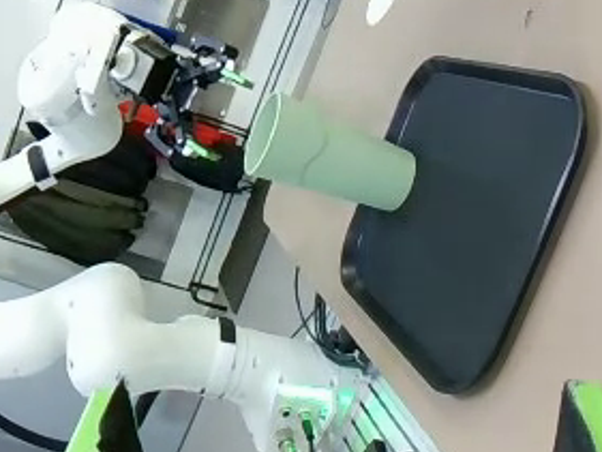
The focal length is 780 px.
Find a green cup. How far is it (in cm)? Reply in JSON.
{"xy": [301, 146], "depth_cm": 72.2}
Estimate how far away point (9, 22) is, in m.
4.061
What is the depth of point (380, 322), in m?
0.723
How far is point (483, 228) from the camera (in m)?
0.632
